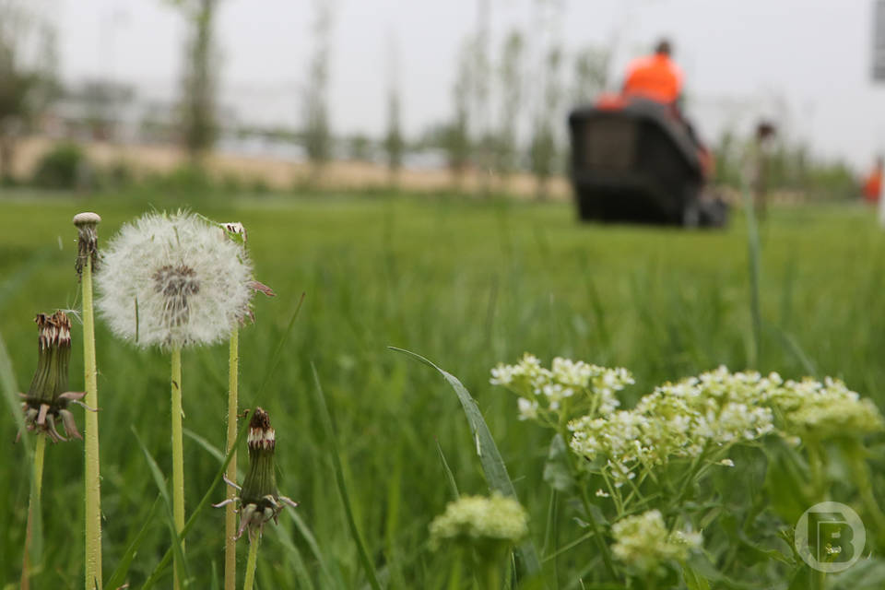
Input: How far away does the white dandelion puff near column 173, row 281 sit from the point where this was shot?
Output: 39.5 cm
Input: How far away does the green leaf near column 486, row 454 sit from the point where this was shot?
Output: 39.4 cm
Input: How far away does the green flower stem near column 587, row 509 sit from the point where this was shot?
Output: 39.6 cm
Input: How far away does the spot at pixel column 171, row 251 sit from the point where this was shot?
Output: 39.6 cm
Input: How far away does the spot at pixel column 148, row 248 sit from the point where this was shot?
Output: 39.9 cm
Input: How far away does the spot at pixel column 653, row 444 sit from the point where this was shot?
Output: 41.0 cm
